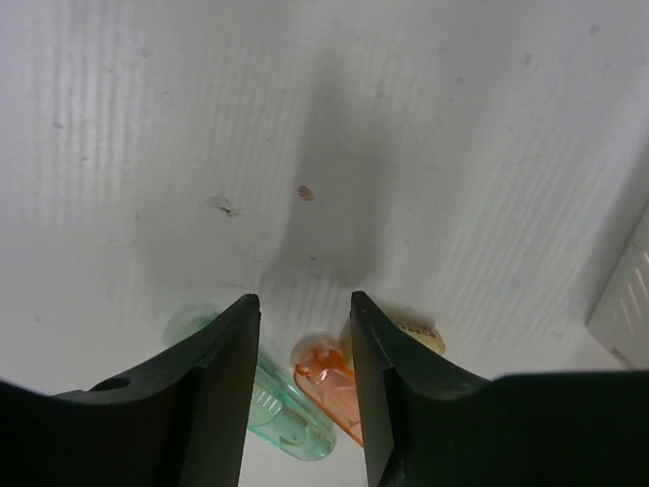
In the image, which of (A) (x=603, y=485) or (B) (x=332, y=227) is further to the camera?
(B) (x=332, y=227)

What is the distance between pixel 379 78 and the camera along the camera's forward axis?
0.412 feet

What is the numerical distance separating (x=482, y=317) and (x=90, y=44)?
160 millimetres

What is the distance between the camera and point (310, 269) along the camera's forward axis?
152 millimetres

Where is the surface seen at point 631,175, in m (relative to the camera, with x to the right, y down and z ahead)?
(0.104, -0.023, 0.145)

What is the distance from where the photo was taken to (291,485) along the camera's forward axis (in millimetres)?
204

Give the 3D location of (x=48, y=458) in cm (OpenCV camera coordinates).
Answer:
(-2.6, 2.1, 4.0)

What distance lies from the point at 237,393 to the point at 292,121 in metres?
0.079

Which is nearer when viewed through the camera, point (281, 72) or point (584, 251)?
point (281, 72)

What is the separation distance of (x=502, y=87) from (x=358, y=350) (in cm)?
8.9

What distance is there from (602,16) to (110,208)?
159mm

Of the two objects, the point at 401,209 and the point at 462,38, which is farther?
the point at 401,209

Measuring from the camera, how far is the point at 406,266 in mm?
155

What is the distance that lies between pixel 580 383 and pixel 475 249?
0.410ft

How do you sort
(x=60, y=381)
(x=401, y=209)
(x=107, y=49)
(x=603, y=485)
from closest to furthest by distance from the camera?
1. (x=603, y=485)
2. (x=107, y=49)
3. (x=401, y=209)
4. (x=60, y=381)

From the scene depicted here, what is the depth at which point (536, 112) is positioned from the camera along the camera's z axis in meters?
0.133

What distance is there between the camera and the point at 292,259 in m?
0.150

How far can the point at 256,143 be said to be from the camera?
0.430 feet

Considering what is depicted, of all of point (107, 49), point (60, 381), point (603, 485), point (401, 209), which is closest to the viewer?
point (603, 485)

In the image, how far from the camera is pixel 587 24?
123 mm

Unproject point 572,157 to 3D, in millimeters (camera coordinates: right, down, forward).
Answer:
(82, -28, 141)

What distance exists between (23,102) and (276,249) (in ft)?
0.284

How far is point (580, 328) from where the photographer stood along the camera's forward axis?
0.173 m
